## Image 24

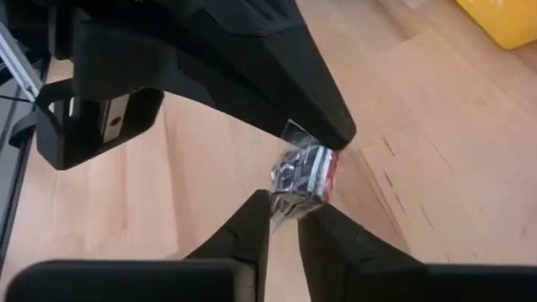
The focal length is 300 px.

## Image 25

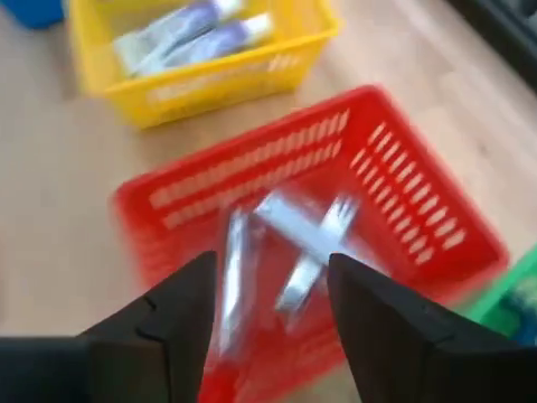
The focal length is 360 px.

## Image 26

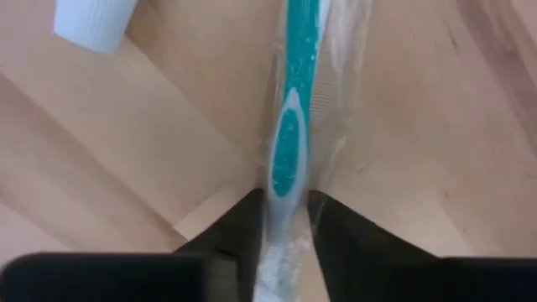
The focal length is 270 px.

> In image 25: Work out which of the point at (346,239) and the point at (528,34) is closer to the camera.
the point at (346,239)
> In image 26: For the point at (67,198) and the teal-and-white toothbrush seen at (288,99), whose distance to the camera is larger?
the point at (67,198)
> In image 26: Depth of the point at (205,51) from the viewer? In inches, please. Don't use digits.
three inches
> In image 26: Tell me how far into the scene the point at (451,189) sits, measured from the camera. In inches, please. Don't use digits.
four inches
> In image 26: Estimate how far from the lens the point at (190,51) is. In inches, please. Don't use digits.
three inches
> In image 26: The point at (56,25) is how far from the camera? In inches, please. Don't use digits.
three inches
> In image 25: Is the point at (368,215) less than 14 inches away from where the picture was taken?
yes
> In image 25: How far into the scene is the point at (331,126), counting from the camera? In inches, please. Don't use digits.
eight inches
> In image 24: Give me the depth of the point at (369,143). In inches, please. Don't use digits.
eight inches
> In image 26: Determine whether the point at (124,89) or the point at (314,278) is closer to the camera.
the point at (124,89)
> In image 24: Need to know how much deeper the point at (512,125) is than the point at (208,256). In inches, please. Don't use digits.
four inches
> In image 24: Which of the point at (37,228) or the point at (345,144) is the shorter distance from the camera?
the point at (345,144)
